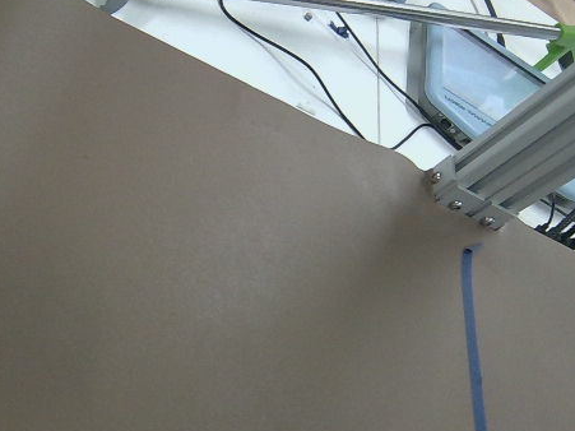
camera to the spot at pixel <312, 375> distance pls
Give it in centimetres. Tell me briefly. Roughly 32.5 centimetres.
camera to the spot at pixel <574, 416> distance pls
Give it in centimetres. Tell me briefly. Roughly 42.7 centimetres.
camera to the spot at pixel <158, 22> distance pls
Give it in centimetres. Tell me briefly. Roughly 56.9 centimetres.
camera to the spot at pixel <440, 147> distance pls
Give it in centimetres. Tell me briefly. Roughly 71.4 centimetres.
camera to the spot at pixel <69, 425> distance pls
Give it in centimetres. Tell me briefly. Roughly 24.4 centimetres.
